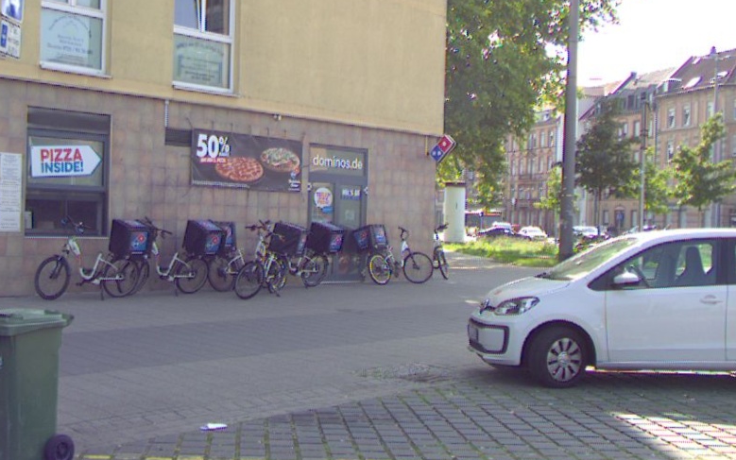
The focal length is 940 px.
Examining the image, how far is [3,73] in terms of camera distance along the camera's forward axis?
13407mm

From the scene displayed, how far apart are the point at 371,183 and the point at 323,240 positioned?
9.00 ft

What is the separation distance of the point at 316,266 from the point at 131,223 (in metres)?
5.12

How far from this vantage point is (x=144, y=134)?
1574cm

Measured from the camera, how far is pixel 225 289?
1628cm

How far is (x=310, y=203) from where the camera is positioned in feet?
63.3

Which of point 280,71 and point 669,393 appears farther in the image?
point 280,71

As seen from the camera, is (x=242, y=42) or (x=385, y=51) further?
(x=385, y=51)

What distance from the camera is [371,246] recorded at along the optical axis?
2023 cm

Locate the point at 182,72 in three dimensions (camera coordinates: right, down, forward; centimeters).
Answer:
(-330, -273, 1651)

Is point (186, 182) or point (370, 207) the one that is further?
point (370, 207)

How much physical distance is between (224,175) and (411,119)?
19.3 feet

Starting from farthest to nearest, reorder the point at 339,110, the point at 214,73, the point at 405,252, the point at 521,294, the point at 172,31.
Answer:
the point at 405,252
the point at 339,110
the point at 214,73
the point at 172,31
the point at 521,294

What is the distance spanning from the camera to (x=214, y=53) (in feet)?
56.4

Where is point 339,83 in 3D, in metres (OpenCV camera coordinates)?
(-0.62, -2.92, 19.70)

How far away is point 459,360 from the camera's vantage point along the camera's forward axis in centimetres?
1062

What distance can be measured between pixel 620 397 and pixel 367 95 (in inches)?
497

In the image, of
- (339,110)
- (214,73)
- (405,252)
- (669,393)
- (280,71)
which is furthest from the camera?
(405,252)

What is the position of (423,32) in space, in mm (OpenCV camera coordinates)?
(1203, -4309, 22004)

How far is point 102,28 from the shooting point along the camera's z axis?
14.9 meters

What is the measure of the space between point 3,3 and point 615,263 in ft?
20.1

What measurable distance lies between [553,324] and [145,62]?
903 cm

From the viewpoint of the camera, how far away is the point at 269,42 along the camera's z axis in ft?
59.1
